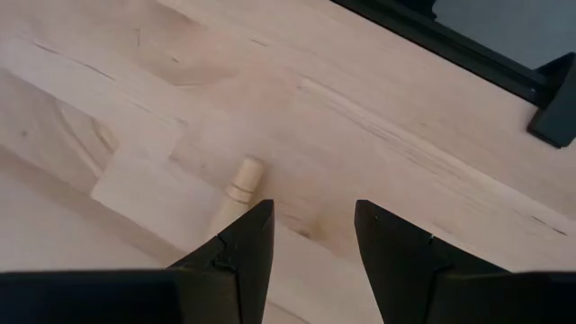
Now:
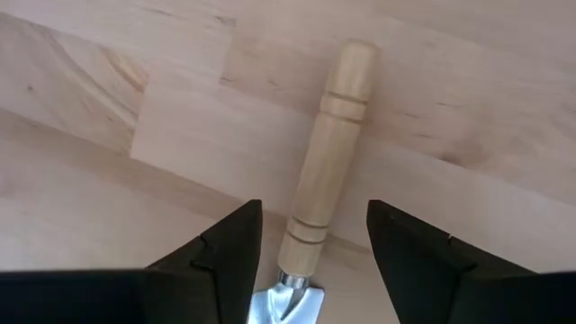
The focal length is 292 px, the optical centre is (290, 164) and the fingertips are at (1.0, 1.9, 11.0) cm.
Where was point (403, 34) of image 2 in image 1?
[284, 154]
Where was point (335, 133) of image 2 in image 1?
[229, 208]
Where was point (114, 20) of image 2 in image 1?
[106, 103]
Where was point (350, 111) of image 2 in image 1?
[241, 196]
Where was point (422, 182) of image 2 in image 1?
[286, 247]
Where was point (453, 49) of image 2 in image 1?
[311, 167]
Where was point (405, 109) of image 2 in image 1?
[279, 199]
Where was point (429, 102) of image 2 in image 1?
[294, 195]
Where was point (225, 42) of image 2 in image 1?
[178, 135]
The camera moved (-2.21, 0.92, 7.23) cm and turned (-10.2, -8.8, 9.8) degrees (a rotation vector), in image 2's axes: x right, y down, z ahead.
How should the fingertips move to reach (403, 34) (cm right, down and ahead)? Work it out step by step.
In image 1: (284, 154)
Lens distortion: small
With the camera's turn undone = (284, 154) rotated by (10.2, 8.8, -9.8) degrees = (323, 98)
Disparity in x = 323 - 403 = -80 px
Pixels from centre = 323 - 290 = 33 px
Depth = (focal length * move right - pixels from centre * move ahead) / disparity = (292 * (-2.21) - 33 * 7.23) / (-80) = (-645.32 - 238.59) / (-80) = -883.91 / (-80) = 11.0 cm
Right of the camera = (x - centre x) * depth / focal length = (403 - 290) * 11.0 / 292 = 4.3 cm
Down from the camera = (y - centre y) * depth / focal length = (34 - 164) * 11.0 / 292 = -4.9 cm
From the fingertips = (right, down, depth) - fingertips = (4.3, -4.9, 11.0) - (1.0, 1.9, 11.0) = (3.3, -6.8, 0.0) cm
Between the fingers? no
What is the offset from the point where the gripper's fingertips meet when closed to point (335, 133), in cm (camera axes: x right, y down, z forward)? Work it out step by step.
In image 1: (229, 208)
Lens distortion: small
With the camera's turn undone = (229, 208) rotated by (10.2, 8.8, -9.8) degrees = (279, 161)
Disparity in x = 279 - 335 = -56 px
Pixels from centre = 279 - 290 = -11 px
Depth = (focal length * move right - pixels from centre * move ahead) / disparity = (292 * (-2.21) - (-11) * 7.23) / (-56) = (-645.32 - (-79.53)) / (-56) = -565.79 / (-56) = 10.1 cm
Right of the camera = (x - centre x) * depth / focal length = (335 - 290) * 10.1 / 292 = 1.6 cm
Down from the camera = (y - centre y) * depth / focal length = (133 - 164) * 10.1 / 292 = -1.1 cm
From the fingertips = (right, down, depth) - fingertips = (1.6, -1.1, 10.1) - (1.0, 1.9, 11.0) = (0.6, -3.0, -0.9) cm
Between the fingers? no
